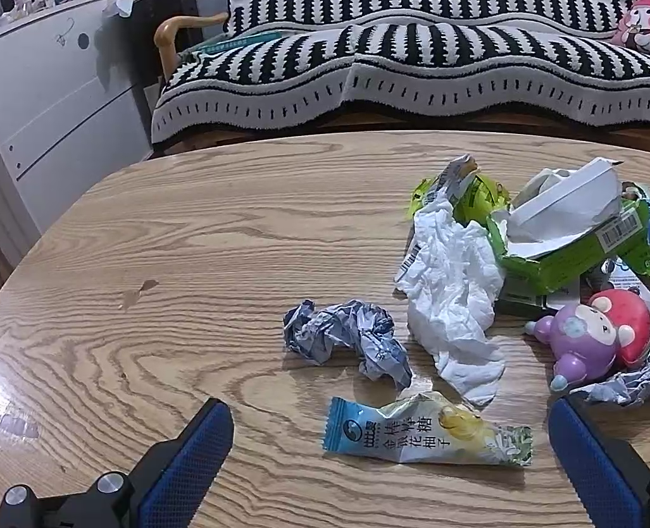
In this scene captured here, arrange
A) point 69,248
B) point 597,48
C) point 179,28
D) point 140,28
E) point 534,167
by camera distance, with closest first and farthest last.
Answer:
point 534,167, point 69,248, point 597,48, point 179,28, point 140,28

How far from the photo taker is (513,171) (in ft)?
1.23

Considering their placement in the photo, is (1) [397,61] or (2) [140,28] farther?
(2) [140,28]

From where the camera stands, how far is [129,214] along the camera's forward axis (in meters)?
0.45

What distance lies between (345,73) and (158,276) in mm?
729

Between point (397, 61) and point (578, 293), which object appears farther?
point (397, 61)

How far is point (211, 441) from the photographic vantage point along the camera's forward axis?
0.10m

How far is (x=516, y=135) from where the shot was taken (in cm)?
43.6

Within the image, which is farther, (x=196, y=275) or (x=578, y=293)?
(x=196, y=275)

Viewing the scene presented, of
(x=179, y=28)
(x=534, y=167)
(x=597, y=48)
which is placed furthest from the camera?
(x=179, y=28)

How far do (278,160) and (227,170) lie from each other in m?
0.07

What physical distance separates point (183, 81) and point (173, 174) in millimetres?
626

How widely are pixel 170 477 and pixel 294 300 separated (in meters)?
0.21

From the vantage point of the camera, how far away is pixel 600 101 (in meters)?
0.74

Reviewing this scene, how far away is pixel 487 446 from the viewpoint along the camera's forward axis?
16.6 cm

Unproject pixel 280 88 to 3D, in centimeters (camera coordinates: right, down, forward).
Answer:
(-12.5, -44.2, 91.4)

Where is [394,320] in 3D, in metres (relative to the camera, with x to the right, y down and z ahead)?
(0.047, 0.038, 0.257)

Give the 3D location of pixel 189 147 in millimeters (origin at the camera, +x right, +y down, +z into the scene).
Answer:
(-407, -343, 1070)

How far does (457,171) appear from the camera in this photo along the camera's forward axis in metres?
0.28

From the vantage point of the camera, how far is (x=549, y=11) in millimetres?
1009

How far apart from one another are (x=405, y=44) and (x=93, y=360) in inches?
36.01

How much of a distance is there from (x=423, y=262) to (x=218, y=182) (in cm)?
30.9

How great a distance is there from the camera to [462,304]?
0.747 feet
